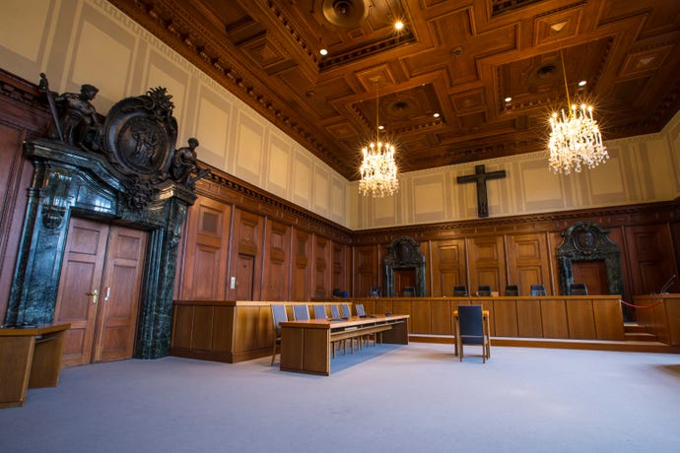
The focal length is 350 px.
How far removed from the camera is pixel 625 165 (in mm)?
9750

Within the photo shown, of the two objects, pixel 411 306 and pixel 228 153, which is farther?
pixel 411 306

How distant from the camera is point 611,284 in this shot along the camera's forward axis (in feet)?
30.3

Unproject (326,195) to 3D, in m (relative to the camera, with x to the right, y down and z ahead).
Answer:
(-0.43, -1.00, 11.43)

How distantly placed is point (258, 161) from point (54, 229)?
4.58 meters

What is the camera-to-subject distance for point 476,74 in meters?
7.84

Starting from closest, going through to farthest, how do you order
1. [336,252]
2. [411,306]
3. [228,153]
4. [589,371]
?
1. [589,371]
2. [228,153]
3. [411,306]
4. [336,252]

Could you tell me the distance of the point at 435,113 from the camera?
9516 millimetres

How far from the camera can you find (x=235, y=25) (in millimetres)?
6363

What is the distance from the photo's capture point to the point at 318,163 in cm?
1108

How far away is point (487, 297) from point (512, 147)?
5.22 meters

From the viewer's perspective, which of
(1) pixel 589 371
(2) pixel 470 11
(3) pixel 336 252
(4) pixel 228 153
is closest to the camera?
(1) pixel 589 371

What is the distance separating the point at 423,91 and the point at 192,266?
256 inches

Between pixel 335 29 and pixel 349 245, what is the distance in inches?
292

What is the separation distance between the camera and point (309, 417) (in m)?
2.92

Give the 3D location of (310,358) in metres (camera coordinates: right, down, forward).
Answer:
(-0.38, 1.74, 4.65)

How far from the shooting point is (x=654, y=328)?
709cm

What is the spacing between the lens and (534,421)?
283cm

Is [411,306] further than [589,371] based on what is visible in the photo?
Yes

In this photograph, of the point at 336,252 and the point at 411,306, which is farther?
the point at 336,252

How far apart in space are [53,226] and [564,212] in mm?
11456

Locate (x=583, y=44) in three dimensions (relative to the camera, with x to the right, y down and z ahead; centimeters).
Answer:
(477, -355, 691)

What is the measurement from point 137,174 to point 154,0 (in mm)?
2833
